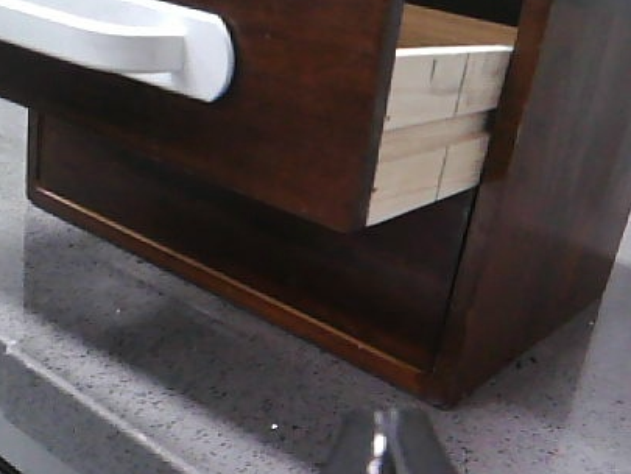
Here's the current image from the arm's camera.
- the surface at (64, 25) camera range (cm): 26.9
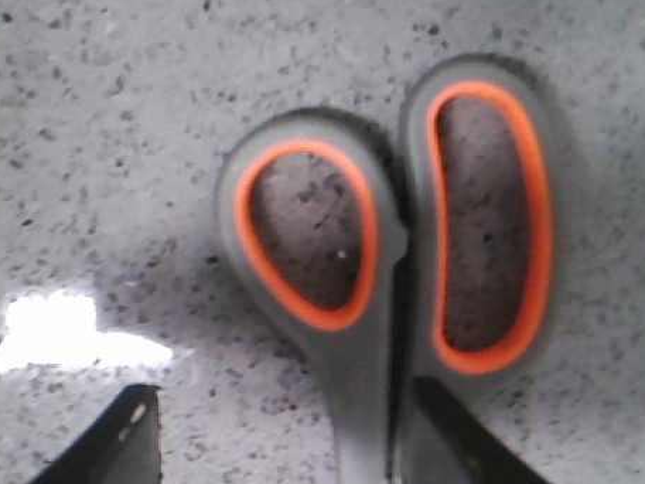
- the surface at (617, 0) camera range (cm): 16.1
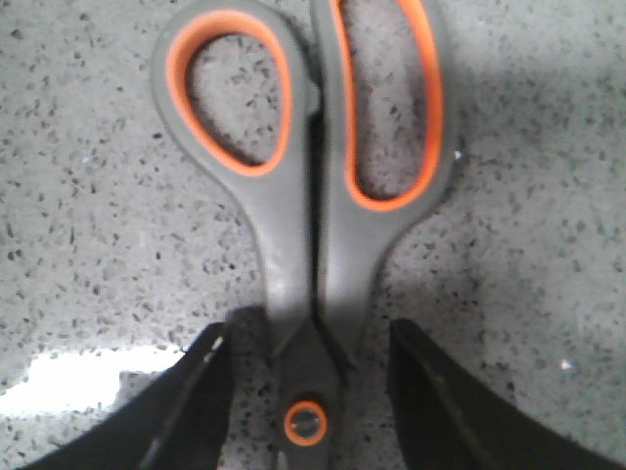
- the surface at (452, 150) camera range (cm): 12.0
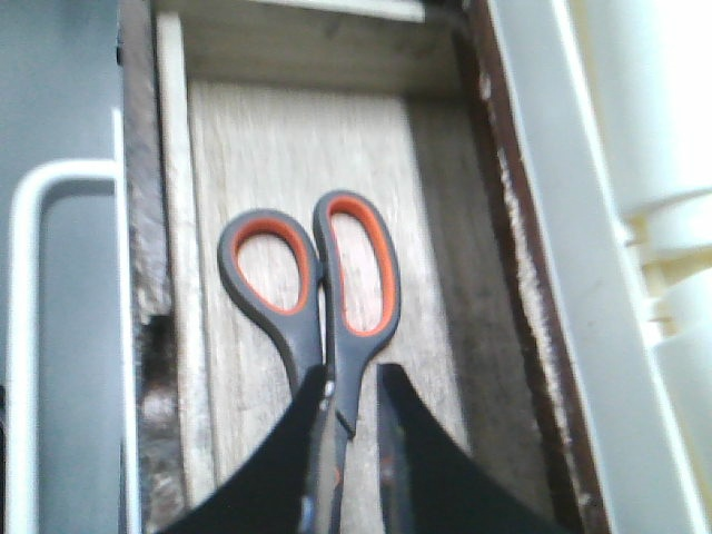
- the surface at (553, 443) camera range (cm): 16.1
